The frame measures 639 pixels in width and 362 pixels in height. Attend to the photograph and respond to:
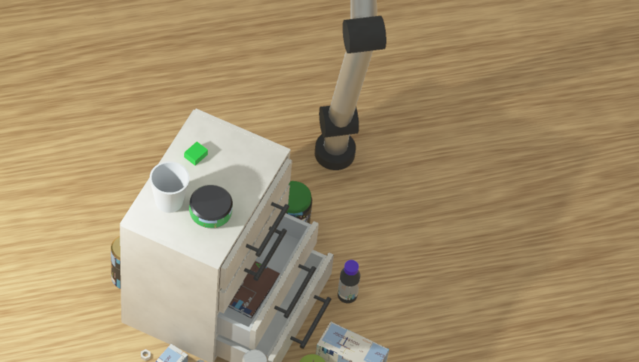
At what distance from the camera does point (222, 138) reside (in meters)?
4.573

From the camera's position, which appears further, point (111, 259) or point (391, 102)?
point (391, 102)

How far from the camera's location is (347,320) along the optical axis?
188.32 inches

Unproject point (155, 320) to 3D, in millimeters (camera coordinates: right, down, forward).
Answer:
(-338, 288, 4672)

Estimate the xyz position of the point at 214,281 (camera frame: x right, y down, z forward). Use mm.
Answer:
(-206, 197, 4440)

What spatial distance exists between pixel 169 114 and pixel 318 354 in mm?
706

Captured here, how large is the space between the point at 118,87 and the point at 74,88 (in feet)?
0.320

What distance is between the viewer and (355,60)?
4.566 m

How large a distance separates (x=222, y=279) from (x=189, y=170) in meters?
0.236

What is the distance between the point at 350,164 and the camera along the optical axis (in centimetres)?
499.7

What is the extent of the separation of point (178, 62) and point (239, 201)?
73.4cm

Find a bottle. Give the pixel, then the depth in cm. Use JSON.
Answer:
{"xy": [349, 282], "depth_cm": 473.8}

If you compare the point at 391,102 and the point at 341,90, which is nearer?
the point at 341,90

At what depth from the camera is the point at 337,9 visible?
5.252 m

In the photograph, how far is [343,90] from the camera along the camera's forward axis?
4.709 m

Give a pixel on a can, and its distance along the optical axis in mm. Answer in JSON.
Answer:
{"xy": [210, 206], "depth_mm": 4437}

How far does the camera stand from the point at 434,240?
491.1 centimetres

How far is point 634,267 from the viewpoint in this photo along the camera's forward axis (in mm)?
4905
